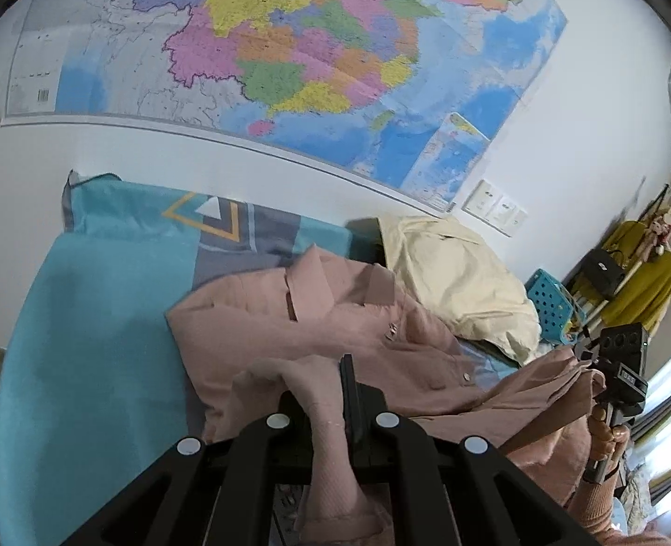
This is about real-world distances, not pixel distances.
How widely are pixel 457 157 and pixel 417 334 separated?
358mm

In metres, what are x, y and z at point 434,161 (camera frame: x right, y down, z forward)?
(0.189, -0.216, 0.503)

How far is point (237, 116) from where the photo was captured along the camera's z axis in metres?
0.365

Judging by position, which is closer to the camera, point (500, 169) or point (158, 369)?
point (158, 369)

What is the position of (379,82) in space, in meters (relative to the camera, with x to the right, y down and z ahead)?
(0.070, -0.299, 0.379)

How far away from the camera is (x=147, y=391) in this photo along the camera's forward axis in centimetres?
22.6

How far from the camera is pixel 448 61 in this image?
0.365 meters

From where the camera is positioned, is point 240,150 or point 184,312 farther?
point 240,150

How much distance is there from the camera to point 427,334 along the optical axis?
0.395 m

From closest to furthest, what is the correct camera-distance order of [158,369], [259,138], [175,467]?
[175,467]
[158,369]
[259,138]

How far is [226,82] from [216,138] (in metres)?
0.089

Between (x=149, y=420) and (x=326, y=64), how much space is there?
48.9cm

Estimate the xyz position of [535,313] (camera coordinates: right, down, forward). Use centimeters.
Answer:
(43.2, 7.9, 51.4)

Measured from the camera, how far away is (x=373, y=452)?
0.064 metres

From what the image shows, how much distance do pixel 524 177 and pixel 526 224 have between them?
0.550 ft

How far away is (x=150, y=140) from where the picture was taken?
1.111 feet

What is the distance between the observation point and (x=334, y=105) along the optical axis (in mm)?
389

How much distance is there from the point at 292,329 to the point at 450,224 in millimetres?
424

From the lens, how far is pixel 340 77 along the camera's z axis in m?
0.362

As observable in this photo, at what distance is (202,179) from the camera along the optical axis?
0.411m

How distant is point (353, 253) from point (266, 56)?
0.373 m

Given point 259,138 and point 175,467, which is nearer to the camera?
point 175,467

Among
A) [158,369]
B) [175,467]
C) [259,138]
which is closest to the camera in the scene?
[175,467]
